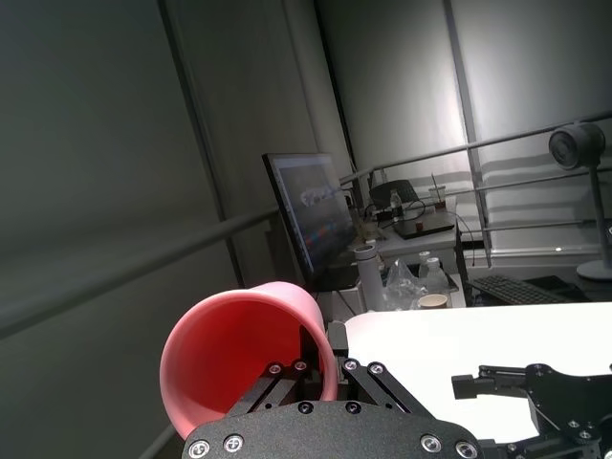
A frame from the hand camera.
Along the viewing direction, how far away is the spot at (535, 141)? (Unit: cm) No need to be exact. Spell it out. two hundred sixty-four centimetres
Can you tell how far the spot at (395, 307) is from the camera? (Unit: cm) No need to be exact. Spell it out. one hundred eight centimetres
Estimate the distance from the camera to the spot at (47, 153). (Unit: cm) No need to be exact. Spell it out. seventy-nine centimetres
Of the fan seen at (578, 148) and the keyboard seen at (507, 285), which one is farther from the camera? the fan
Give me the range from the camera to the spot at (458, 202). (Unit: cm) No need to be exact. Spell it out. three hundred one centimetres
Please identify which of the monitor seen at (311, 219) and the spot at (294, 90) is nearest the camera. the monitor seen at (311, 219)
